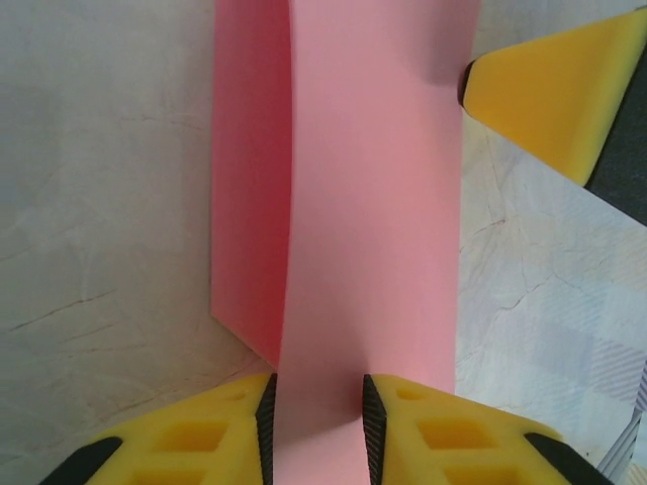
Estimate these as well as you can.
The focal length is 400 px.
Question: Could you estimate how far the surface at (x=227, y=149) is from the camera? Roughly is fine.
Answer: 0.08m

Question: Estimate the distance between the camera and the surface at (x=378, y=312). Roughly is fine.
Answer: 0.12m

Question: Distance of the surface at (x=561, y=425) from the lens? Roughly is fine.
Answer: 0.31m

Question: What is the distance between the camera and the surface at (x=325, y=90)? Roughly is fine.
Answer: 0.10m

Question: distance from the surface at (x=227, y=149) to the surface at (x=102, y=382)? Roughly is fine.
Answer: 0.05m

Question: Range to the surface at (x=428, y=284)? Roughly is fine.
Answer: 0.14m

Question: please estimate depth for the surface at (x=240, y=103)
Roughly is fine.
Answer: 0.08m

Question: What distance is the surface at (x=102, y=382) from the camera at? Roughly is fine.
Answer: 0.08m

